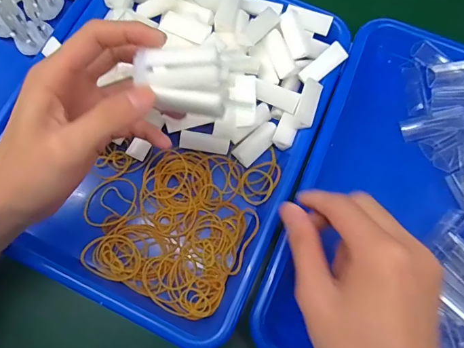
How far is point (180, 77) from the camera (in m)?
0.231
